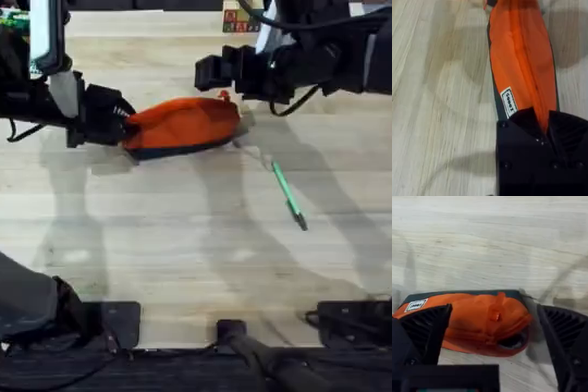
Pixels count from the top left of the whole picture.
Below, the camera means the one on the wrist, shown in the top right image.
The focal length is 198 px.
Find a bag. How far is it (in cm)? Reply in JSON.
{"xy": [521, 51], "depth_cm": 20.7}
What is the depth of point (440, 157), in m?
0.273
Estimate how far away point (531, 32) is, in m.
0.225
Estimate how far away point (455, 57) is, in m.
0.323
